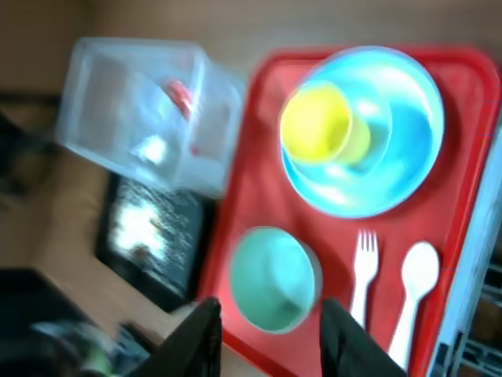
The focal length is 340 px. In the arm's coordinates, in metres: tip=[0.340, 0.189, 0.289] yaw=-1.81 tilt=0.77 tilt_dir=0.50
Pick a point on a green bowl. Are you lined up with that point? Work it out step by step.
Green bowl: pixel (272, 278)
Spot straight below the gripper: (430, 252)
Gap right in the picture ~ -0.193 m
Gap up in the picture ~ -0.042 m
Picture right, in the arm's axes = (cos(yaw), sin(yaw)) = (cos(-1.81), sin(-1.81)) = (-0.237, -0.972)
Picture up, in the arm's axes = (-sin(yaw), cos(yaw)) = (0.972, -0.237)
Move = gap right * picture right + gap up * picture up = -0.193 * (-0.237, -0.972) + (-0.042) * (0.972, -0.237) = (0.005, 0.198) m
Goal = tip + move = (0.340, 0.189) + (0.005, 0.198) = (0.345, 0.387) m
Length of the move = sqrt(0.005**2 + 0.198**2) = 0.198 m
Lined up (within 0.02 m)? 0.198 >= 0.02, so no
